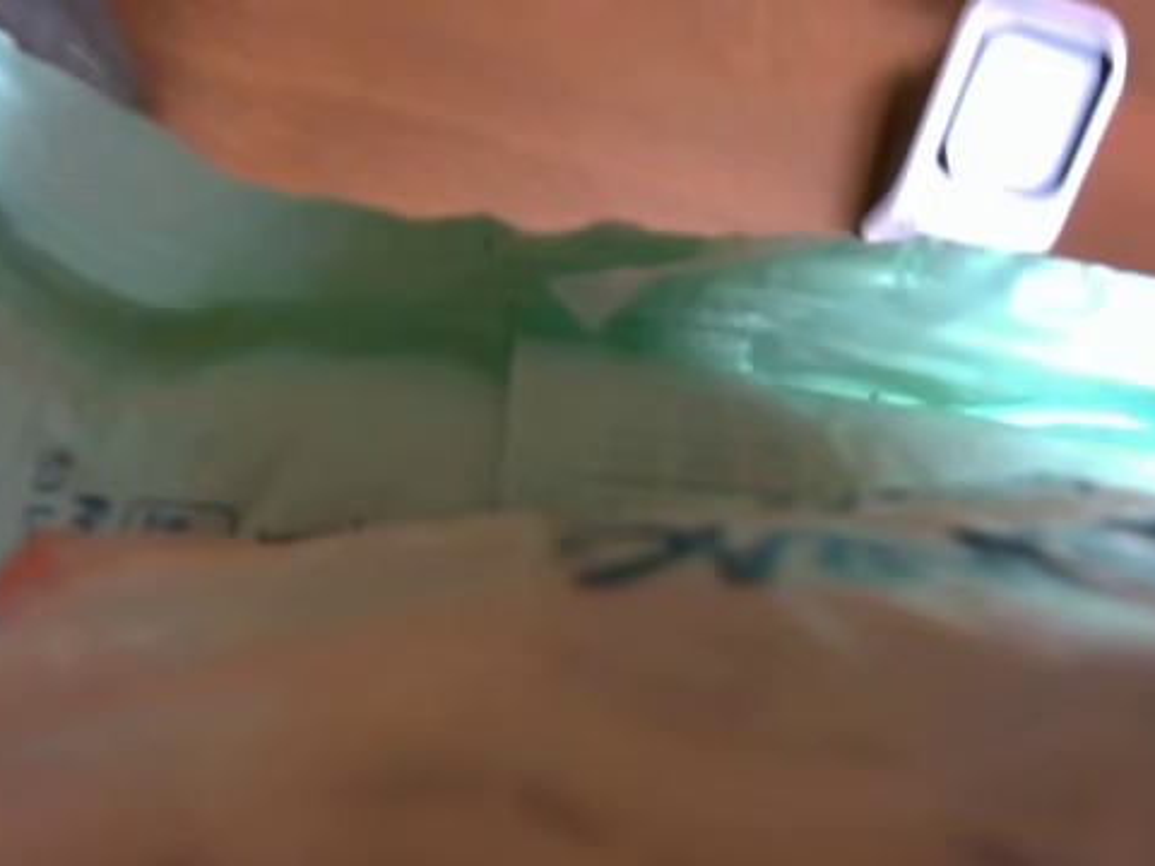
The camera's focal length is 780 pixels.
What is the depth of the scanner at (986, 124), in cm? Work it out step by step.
Physical span ~ 9.4 cm
Edges: (927, 96), (1086, 172)
Apparent span = sqrt((1086 - 927)**2 + (172 - 96)**2) = 176 px
Distance from the camera = focal length * physical span / apparent span = 780 * 9.4 / 176 = 41.7 cm
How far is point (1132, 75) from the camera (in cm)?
48.3
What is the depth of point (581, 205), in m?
0.45
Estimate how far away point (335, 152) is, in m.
0.44
